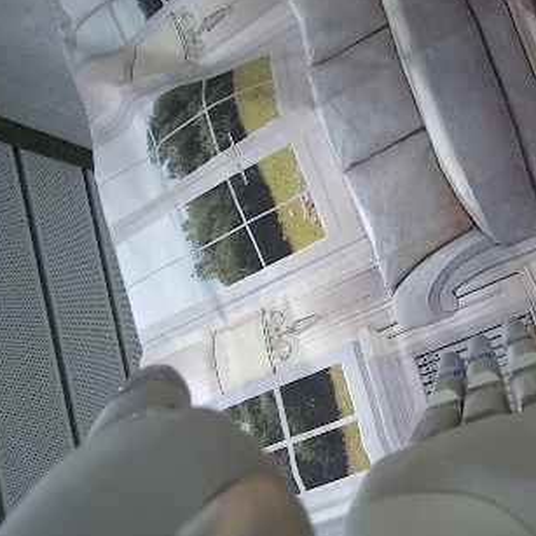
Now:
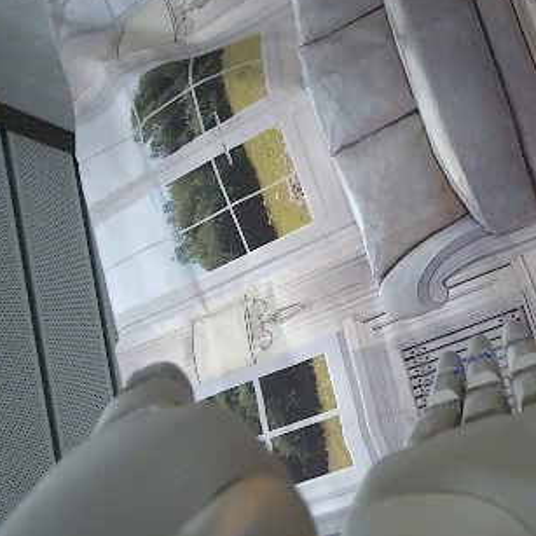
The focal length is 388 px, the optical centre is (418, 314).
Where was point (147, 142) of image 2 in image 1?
[164, 163]
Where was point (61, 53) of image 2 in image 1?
[77, 77]
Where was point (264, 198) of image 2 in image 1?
[278, 215]
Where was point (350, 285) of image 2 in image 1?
[364, 296]
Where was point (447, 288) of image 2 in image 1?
[457, 298]
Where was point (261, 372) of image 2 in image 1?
[281, 381]
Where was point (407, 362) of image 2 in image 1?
[420, 369]
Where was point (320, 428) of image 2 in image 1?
[339, 433]
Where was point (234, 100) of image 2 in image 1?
[247, 121]
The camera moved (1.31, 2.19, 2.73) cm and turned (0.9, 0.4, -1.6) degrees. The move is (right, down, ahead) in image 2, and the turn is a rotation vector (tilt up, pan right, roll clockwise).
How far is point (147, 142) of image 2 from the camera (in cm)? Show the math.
In image 1: (164, 163)
Lens distortion: small, but non-square pixels can throw off triangulation
Depth by eye ≈ 66.3 cm
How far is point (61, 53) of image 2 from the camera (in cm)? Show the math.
In image 1: (77, 77)
Lens distortion: small, but non-square pixels can throw off triangulation
Depth by eye ≈ 74.7 cm
